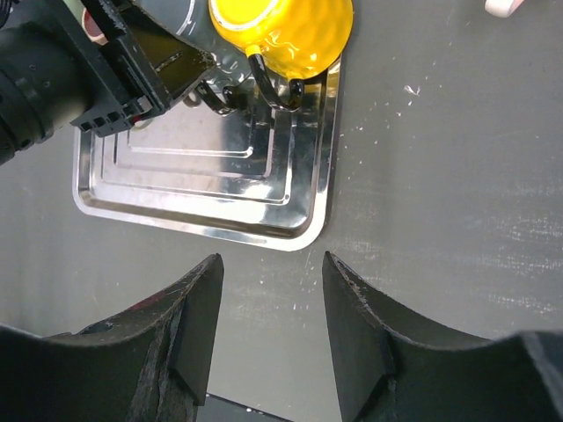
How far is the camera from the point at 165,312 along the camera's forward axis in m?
0.084

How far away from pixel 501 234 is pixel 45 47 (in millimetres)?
323

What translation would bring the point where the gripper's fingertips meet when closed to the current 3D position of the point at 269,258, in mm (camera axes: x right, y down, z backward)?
(-8, 23, -193)

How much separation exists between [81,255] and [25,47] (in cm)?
34.4

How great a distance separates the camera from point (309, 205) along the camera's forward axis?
32.0 centimetres

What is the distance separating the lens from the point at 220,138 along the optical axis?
363 mm

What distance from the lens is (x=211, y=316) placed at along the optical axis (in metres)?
0.121

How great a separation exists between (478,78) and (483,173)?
73 millimetres

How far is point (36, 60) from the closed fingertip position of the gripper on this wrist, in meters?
0.169

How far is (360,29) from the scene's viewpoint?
297 millimetres

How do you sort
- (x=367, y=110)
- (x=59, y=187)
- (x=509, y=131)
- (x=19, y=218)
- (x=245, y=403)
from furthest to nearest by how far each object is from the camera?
(x=19, y=218) → (x=59, y=187) → (x=245, y=403) → (x=367, y=110) → (x=509, y=131)

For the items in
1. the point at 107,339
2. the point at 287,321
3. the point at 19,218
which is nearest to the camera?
the point at 107,339

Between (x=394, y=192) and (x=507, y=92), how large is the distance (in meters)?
0.109

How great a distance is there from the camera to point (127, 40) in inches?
7.97

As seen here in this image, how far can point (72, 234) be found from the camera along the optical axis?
0.471m

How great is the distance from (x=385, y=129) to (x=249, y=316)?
0.733 feet

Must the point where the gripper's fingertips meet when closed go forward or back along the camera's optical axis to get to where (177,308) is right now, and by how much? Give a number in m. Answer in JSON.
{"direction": "back", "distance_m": 0.062}

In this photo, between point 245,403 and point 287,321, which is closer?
point 287,321

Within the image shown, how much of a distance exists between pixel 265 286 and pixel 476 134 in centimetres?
22.8

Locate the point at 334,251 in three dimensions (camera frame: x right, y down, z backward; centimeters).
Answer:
(4.8, 3.4, -31.3)

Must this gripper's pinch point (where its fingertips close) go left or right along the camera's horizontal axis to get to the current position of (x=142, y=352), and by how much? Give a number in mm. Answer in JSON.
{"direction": "left", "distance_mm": 20}

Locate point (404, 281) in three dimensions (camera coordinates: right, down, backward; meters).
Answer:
(0.103, 0.057, -0.288)

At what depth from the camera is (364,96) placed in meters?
0.298

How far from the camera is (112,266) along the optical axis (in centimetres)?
43.8

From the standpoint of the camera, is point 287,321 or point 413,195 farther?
point 287,321

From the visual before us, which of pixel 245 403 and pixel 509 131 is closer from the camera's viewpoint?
pixel 509 131

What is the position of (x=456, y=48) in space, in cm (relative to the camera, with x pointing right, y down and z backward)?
(13.7, -12.9, -26.7)
